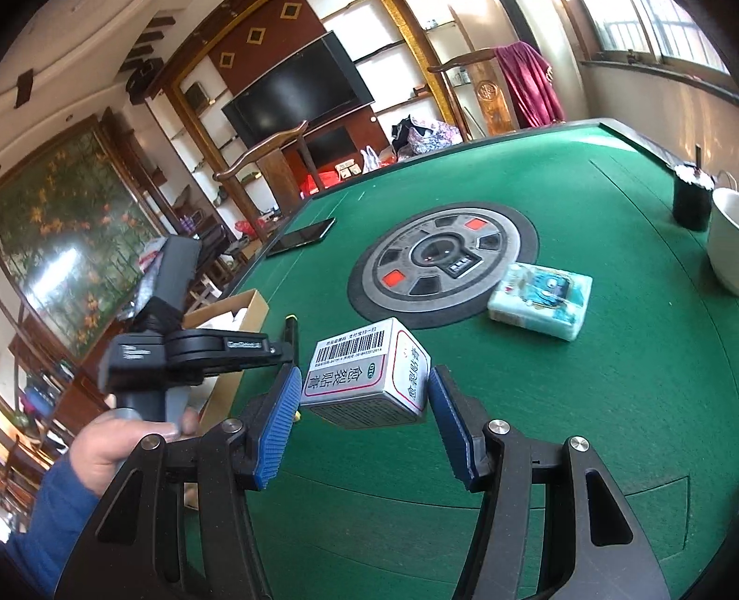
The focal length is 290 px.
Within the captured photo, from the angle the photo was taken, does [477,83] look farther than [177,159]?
No

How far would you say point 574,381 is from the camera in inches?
5.75

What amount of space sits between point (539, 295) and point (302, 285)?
0.314 m

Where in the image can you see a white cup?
[728, 239]

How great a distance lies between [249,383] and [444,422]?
0.264 meters

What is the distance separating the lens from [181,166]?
248.1 centimetres

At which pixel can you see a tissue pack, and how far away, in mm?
(541,300), 181 mm

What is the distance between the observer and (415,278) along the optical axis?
0.299m

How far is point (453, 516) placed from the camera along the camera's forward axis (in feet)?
0.406

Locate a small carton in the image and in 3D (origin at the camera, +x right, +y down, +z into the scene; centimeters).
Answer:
(367, 380), at (-0.1, 2.8, 9.8)

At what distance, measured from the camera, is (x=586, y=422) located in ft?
0.406

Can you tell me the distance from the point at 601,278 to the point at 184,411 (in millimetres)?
328

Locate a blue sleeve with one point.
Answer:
(53, 521)

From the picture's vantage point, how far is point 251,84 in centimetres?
171.9

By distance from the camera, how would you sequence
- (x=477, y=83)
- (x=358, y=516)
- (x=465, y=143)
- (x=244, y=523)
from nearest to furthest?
1. (x=244, y=523)
2. (x=358, y=516)
3. (x=465, y=143)
4. (x=477, y=83)

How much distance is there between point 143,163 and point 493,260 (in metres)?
3.906

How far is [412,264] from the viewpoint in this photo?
0.320 m

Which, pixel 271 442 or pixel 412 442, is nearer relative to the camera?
pixel 271 442

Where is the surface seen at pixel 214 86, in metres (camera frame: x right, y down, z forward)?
(-1.424, -1.982, 1.839)

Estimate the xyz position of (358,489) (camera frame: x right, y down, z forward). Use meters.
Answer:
(-0.006, 0.125, 0.161)

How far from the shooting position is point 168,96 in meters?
1.825
